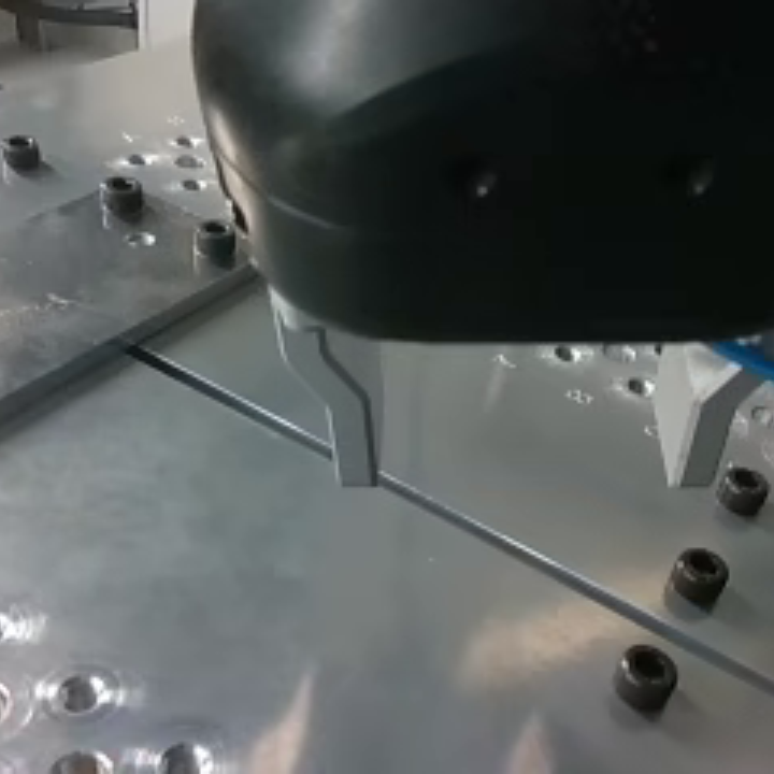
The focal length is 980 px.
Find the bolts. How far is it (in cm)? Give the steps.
Location: (701, 572)
Edge pixels: (676, 565), (725, 590)
Size in the image = sqrt((725 - 676)**2 + (590 - 565)**2) = 55 px
Real size ~ 1.0 cm
Depth = focal length * real size / size in the image = 980 * 1.0 / 55 = 17.8 cm
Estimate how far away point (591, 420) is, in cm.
22.5
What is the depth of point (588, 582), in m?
0.185
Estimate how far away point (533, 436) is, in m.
0.217
